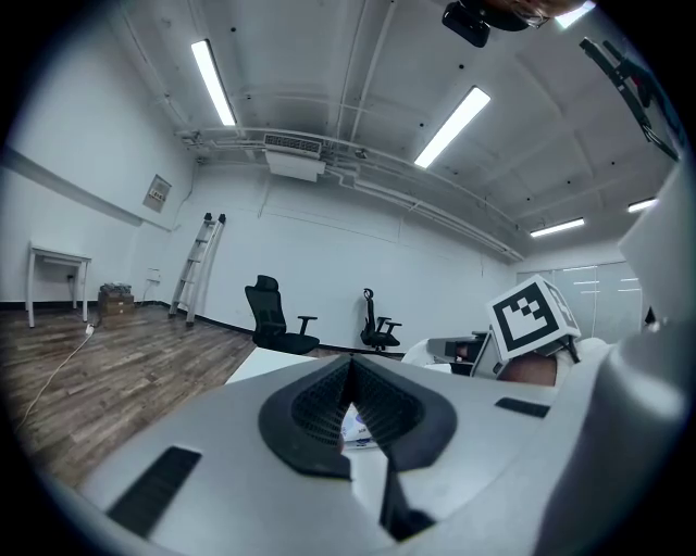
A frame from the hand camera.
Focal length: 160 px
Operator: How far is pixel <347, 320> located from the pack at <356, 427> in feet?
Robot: 8.3
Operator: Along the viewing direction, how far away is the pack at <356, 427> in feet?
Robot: 0.8
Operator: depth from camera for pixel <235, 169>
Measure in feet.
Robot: 8.4
